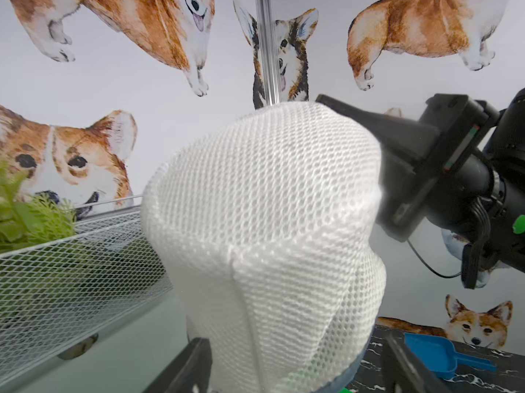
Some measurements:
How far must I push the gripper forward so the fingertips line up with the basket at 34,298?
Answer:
~104 mm
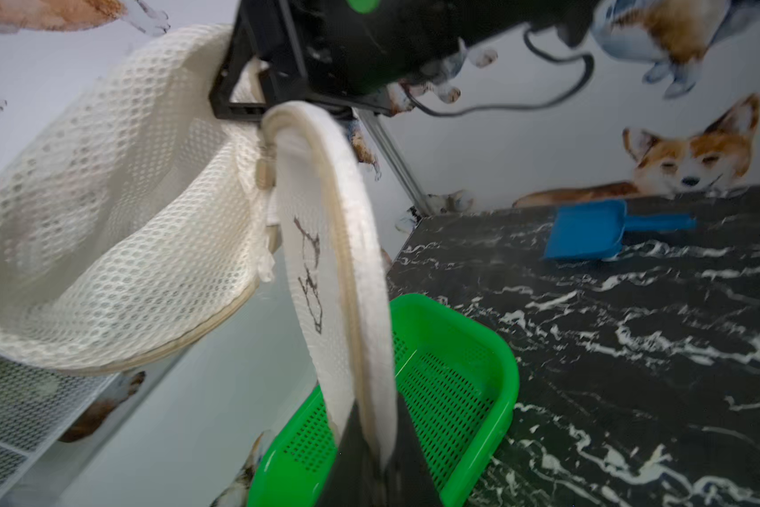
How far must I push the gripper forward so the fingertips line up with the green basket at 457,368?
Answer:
~275 mm
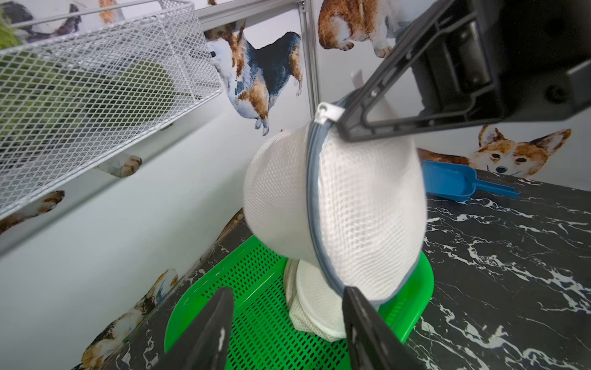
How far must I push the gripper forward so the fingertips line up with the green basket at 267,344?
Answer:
~136 mm
